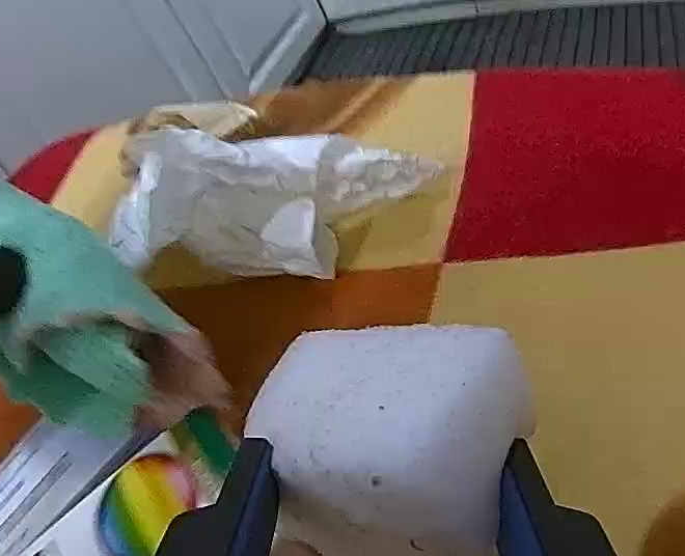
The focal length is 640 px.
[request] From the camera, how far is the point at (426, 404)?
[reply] 4.5 in.
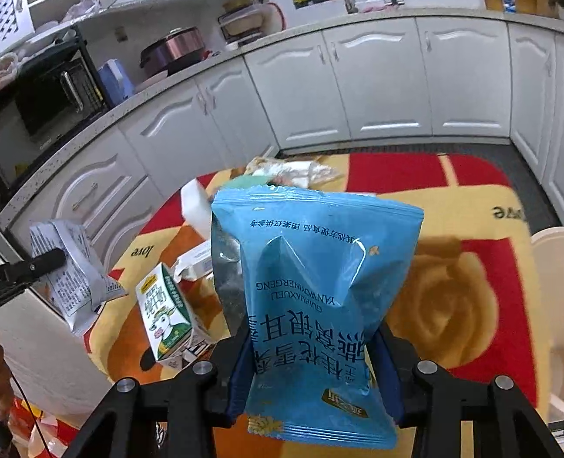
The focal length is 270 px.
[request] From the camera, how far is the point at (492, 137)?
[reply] 41.6 in.
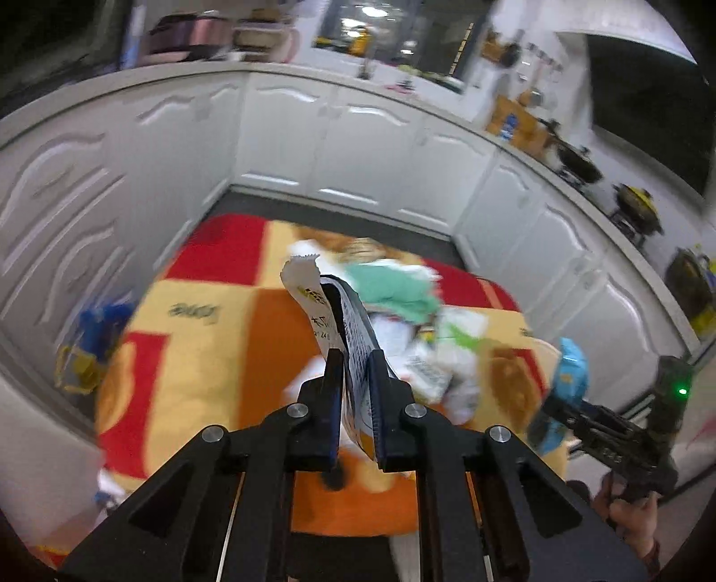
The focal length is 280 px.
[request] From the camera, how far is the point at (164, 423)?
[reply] 7.1 in.
